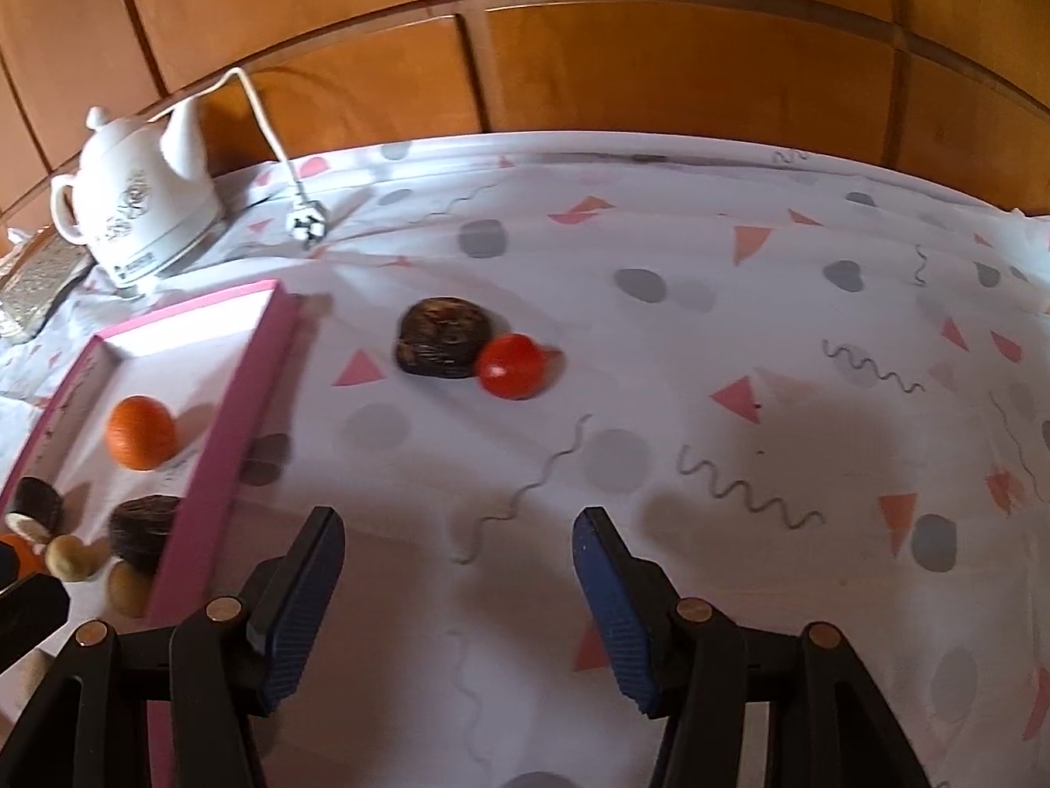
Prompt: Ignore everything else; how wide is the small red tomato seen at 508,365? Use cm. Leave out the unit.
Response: 2.9

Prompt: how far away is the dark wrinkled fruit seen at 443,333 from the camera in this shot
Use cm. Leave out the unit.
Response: 21.5

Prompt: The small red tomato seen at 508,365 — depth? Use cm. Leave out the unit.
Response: 19.9

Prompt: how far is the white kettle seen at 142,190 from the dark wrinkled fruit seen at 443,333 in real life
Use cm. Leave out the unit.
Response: 33.9

